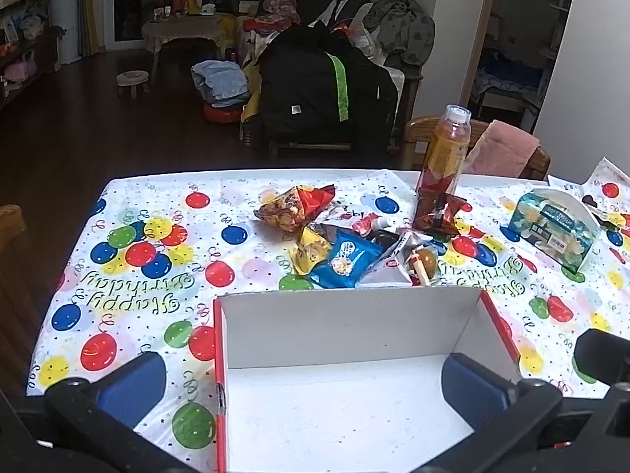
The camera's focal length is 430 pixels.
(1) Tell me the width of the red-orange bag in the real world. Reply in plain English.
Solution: My estimate is 5.4 centimetres.
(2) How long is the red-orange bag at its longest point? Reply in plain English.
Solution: 11.0 centimetres, roughly.
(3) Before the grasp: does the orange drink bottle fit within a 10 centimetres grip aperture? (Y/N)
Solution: Y.
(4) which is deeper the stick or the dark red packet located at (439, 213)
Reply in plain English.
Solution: The dark red packet sits farther back.
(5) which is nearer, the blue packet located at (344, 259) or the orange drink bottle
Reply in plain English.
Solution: I'd say the blue packet.
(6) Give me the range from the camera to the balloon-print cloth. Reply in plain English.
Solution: It's about 54.2 centimetres away.
